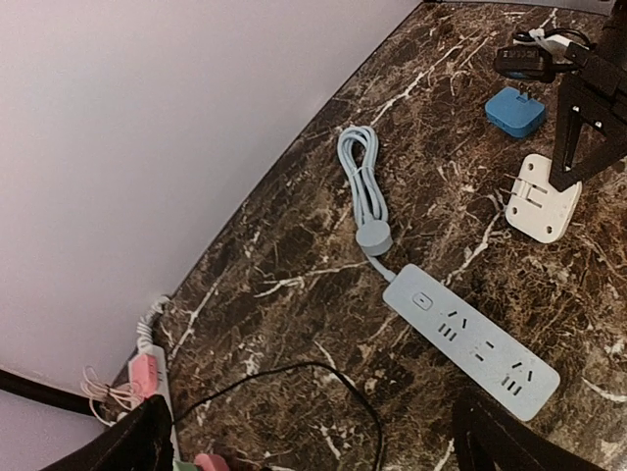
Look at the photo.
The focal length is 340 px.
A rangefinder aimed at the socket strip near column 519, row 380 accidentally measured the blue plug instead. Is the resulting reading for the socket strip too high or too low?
too high
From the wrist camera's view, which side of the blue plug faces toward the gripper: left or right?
left
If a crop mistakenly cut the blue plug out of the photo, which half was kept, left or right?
left
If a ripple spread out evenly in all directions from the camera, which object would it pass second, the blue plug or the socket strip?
the blue plug
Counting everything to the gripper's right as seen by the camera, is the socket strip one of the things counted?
yes
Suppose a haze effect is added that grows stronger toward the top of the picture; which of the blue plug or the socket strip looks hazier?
the blue plug
